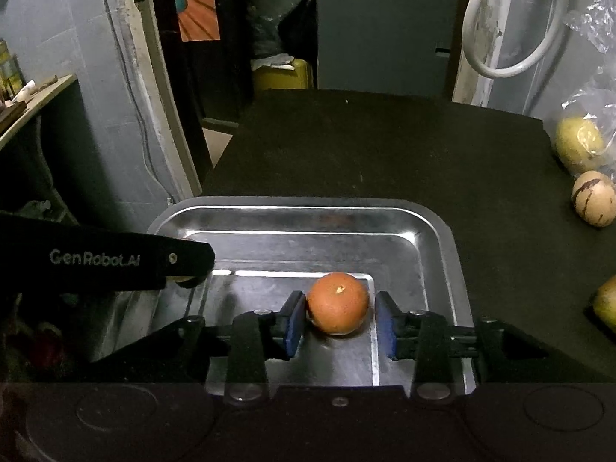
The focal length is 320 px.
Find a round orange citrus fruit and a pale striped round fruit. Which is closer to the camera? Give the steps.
Round orange citrus fruit: pixel (338, 302), depth ≈ 15.5 cm
Pale striped round fruit: pixel (594, 204), depth ≈ 20.9 cm
Compare the depths: 15.5 < 20.9
Closer to the camera: round orange citrus fruit
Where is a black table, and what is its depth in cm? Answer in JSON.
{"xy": [422, 150], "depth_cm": 28.2}
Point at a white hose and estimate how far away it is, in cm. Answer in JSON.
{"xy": [471, 13], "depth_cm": 36.3}
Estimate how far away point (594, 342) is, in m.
0.156
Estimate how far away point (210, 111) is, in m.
1.535
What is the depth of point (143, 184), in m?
0.832
